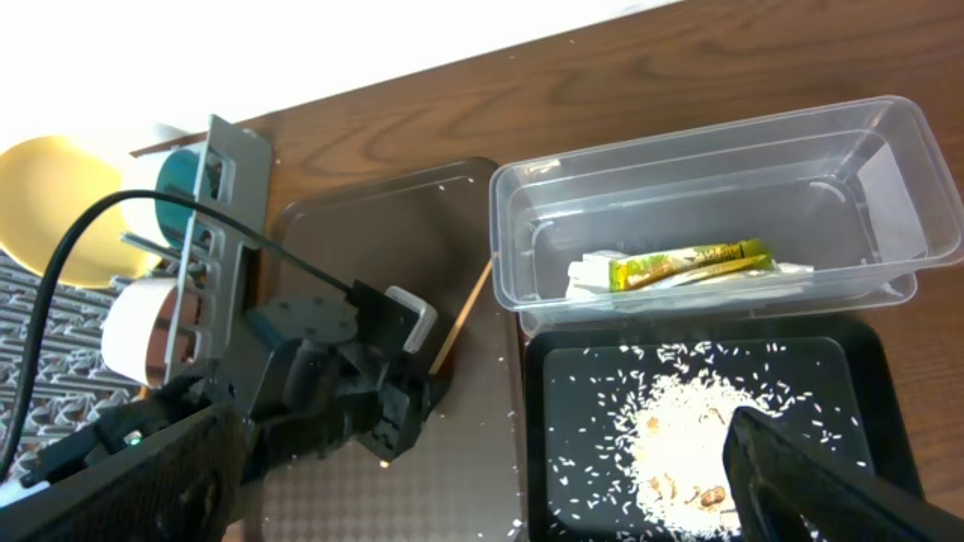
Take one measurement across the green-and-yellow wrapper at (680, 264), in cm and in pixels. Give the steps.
Real size ≈ 12.7 cm
Opposite edges: (610, 276), (764, 250)
Size in the image = √((764 − 610)² + (276 − 250)²) = 156 px
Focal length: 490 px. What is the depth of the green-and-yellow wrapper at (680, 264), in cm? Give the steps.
Distance = focal length × real size ÷ size in the image = 490 × 12.7 ÷ 156 = 39.9 cm
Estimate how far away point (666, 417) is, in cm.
41.3
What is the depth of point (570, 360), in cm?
45.6
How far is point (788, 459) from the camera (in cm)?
7.6
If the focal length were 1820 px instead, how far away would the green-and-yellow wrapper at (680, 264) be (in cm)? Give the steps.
Distance = focal length × real size ÷ size in the image = 1820 × 12.7 ÷ 156 = 148.2 cm
